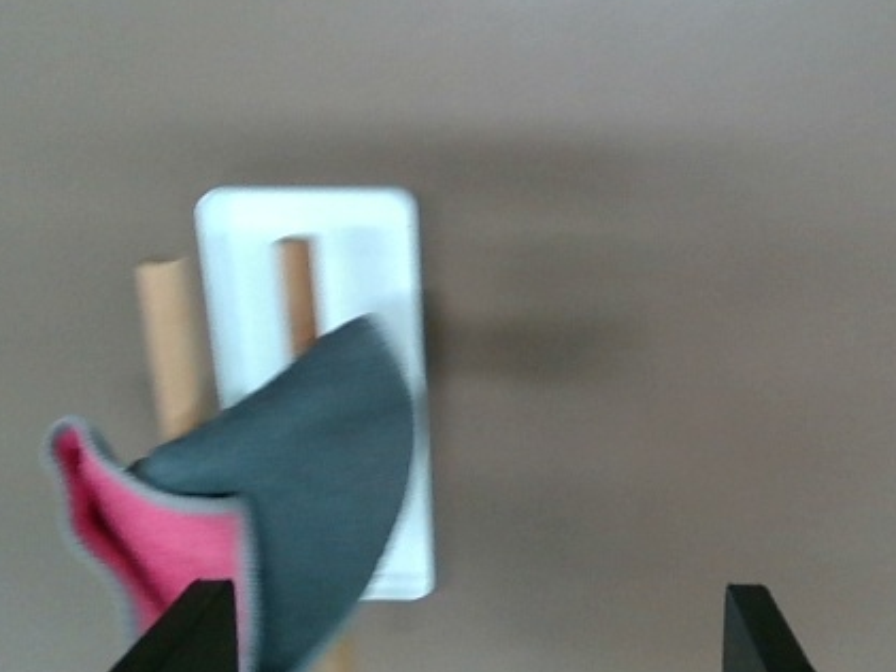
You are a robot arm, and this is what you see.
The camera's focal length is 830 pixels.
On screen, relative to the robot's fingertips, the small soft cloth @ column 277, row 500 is higher.
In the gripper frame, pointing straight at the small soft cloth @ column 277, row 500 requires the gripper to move down.
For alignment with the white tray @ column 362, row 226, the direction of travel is left.
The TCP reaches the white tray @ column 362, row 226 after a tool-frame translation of 7.6 cm to the left, 7.1 cm up and 25.1 cm forward.
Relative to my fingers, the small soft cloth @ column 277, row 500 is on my left.
